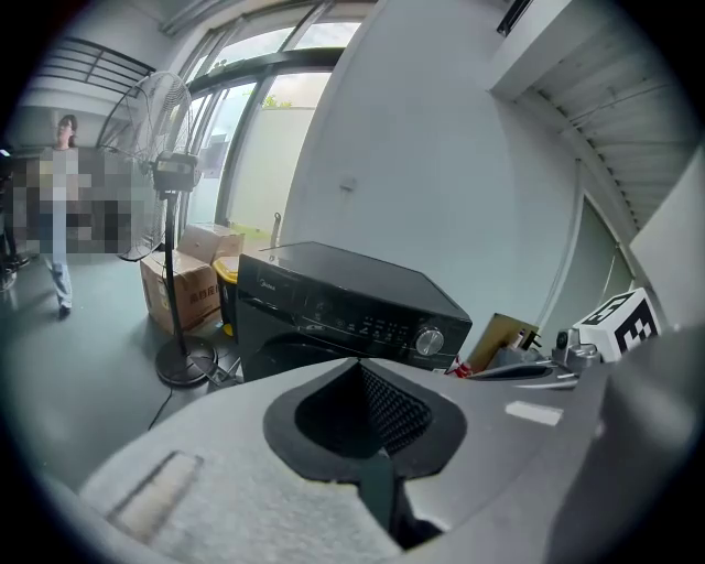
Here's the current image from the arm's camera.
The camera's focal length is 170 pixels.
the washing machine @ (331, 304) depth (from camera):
0.339 m
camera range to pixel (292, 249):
0.548 m
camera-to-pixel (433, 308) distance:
0.350 m
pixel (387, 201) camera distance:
0.939 m
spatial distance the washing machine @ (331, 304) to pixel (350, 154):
0.992 m
